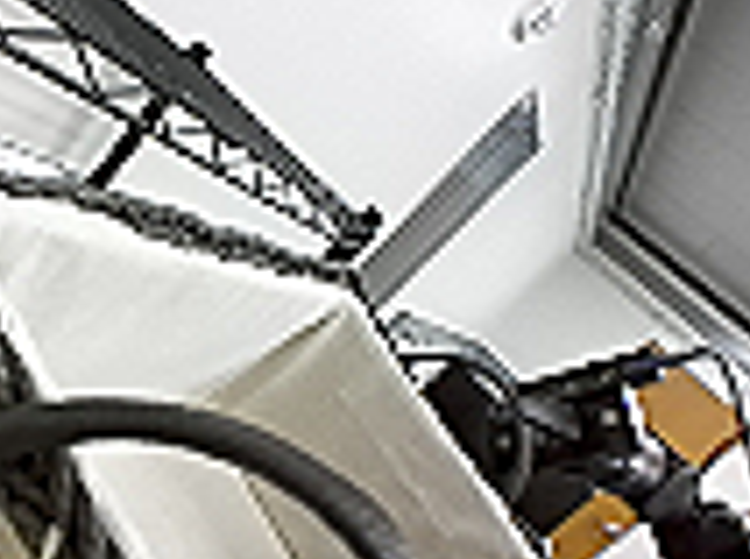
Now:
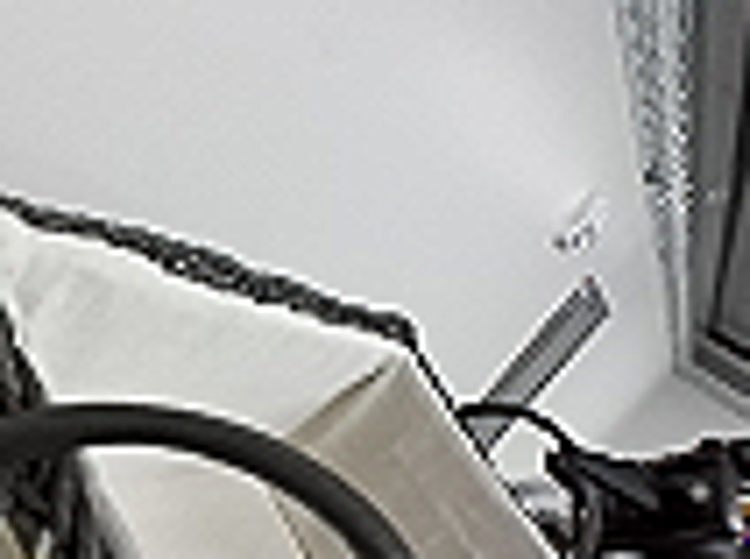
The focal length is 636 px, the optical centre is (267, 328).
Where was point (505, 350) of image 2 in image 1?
[447, 150]
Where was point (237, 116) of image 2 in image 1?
out of view
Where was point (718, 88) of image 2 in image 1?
out of view
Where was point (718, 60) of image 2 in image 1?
out of view
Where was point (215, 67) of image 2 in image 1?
out of view
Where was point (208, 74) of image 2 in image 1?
out of view
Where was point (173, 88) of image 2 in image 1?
out of view
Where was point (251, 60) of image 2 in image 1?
out of view
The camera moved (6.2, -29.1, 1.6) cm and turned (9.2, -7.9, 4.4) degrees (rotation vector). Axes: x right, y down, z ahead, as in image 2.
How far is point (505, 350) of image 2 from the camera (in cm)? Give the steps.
In image 1: (447, 150)
Lens distortion: small
With the camera's turn undone = (447, 150) rotated by (-9.2, 7.9, -4.4) degrees = (527, 234)
Disparity in y = 234 - 350 = -116 px
Pixels from centre = 234 - 328 = -94 px
Depth = (focal length * move down - pixels from centre * move ahead) / disparity = (636 * (-29.1) - (-94) * 1.6) / (-116) = (-18507.6 - (-150.4)) / (-116) = -18357.2 / (-116) = 158.3 cm
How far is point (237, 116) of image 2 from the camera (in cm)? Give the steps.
In image 1: out of view, so can't triangulate
Estimated depth ≈ 59.8 cm
